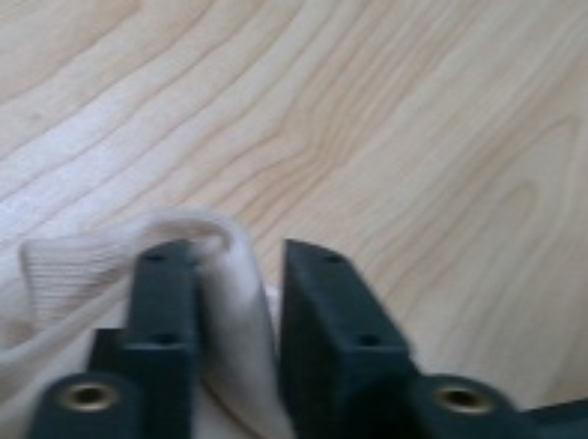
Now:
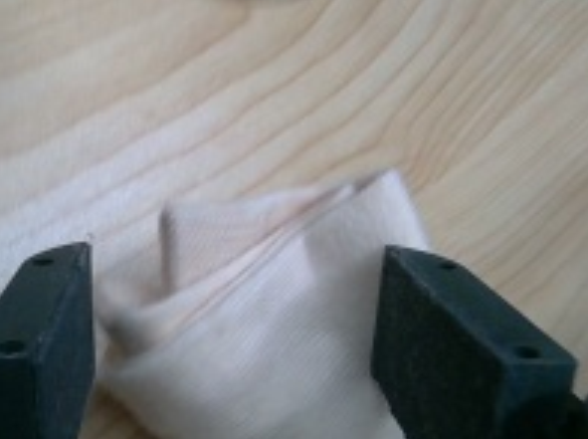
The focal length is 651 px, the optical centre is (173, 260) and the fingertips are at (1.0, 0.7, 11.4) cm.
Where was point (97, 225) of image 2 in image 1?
out of view
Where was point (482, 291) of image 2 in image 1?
[353, 280]
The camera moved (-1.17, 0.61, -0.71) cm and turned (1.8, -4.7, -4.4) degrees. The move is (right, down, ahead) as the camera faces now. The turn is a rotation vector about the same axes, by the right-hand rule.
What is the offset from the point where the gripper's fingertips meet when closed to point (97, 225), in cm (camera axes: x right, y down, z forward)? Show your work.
Match in image 1: out of view, so can't triangulate
Estimated depth ~ 14.4 cm
Right of the camera = (x - centre x) * depth / focal length = (97 - 173) * 14.4 / 651 = -1.7 cm
Down from the camera = (y - centre y) * depth / focal length = (225 - 260) * 14.4 / 651 = -0.8 cm
Offset = (right, down, depth) - fingertips = (-1.7, -0.8, 14.4) - (1.0, 0.7, 11.4) = (-2.7, -1.5, 3.0) cm
Would the fingertips close on that exact spot? no
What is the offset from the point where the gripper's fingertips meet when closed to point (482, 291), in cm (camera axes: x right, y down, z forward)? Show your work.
Match in image 1: (353, 280)
Lens distortion: small
With the camera's turn undone = (353, 280) rotated by (-1.8, 4.7, 4.4) degrees = (409, 318)
Shift in x = 409 - 482 = -73 px
Pixels from centre = 409 - 173 = 236 px
Depth = (focal length * move right - pixels from centre * move ahead) / shift = (651 * (-1.17) - 236 * (-0.71)) / (-73) = (-761.67 - (-167.56)) / (-73) = -594.11 / (-73) = 8.1 cm
Right of the camera = (x - centre x) * depth / focal length = (482 - 173) * 8.1 / 651 = 3.8 cm
Down from the camera = (y - centre y) * depth / focal length = (291 - 260) * 8.1 / 651 = 0.4 cm
Offset = (right, down, depth) - fingertips = (3.8, 0.4, 8.1) - (1.0, 0.7, 11.4) = (2.8, -0.3, -3.3) cm
Would the fingertips close on that exact spot? maybe
